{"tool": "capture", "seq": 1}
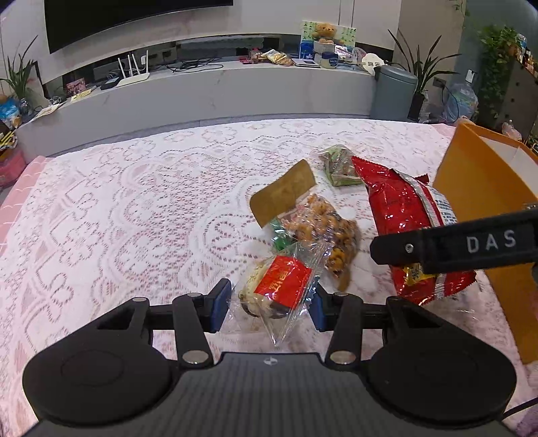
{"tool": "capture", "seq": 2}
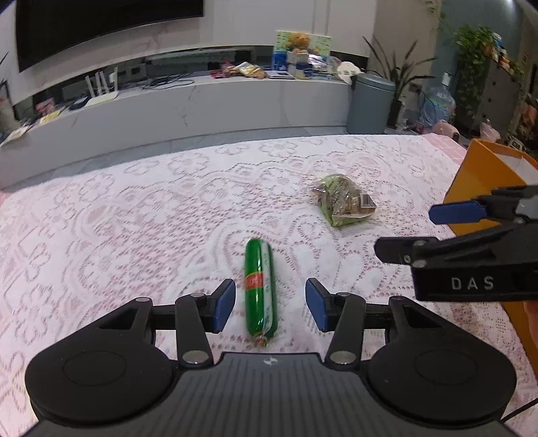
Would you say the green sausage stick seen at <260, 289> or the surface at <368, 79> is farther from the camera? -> The surface at <368, 79>.
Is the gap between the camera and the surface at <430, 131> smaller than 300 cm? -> Yes.
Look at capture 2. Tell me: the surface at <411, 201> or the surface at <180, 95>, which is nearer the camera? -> The surface at <411, 201>.
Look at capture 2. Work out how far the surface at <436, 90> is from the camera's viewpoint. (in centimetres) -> 158.5 cm.
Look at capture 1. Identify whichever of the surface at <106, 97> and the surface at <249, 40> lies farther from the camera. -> The surface at <249, 40>.
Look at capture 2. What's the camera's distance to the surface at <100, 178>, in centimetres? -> 30.1 cm.
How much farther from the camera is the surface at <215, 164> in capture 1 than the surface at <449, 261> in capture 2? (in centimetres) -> 23.2 cm.
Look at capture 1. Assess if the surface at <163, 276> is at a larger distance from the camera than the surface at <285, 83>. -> No.
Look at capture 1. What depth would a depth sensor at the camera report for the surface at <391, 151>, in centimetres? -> 38.2 cm.
